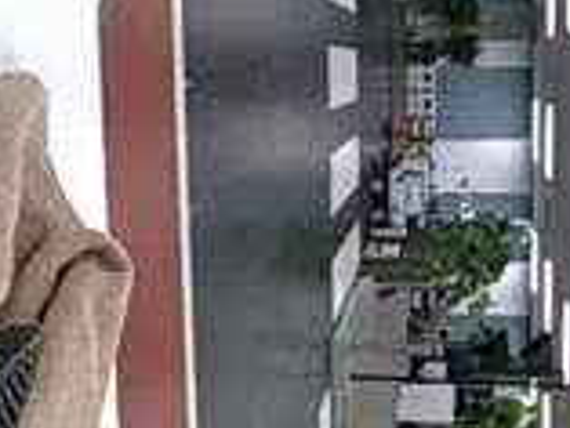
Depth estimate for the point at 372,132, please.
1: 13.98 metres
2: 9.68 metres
2
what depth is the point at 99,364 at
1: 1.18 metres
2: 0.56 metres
2
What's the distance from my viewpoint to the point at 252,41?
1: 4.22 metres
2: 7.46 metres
1
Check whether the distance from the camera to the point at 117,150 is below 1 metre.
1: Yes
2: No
2
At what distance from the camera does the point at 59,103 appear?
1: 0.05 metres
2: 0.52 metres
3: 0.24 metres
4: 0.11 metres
2
